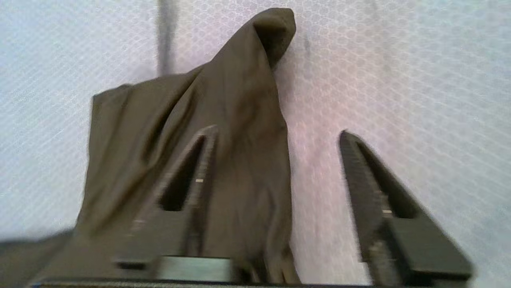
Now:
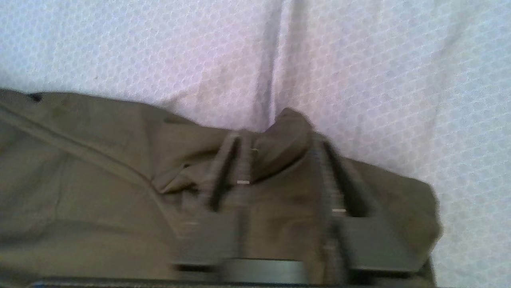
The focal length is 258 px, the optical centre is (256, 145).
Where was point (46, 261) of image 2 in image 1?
out of view
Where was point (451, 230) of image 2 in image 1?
out of view
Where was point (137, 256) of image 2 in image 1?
out of view
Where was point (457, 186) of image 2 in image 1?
out of view
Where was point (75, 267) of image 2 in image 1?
out of view
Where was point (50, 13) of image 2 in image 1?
out of view
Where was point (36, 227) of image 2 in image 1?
out of view
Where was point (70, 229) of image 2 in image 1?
out of view
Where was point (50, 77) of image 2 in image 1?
out of view
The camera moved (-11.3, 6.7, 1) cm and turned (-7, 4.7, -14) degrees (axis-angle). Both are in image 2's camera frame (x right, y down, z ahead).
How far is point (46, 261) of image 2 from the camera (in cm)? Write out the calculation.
Match in image 1: out of view, so can't triangulate
Depth ≈ 18.5 cm
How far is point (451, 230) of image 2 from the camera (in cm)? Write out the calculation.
Match in image 1: out of view, so can't triangulate
Depth ≈ 18.2 cm
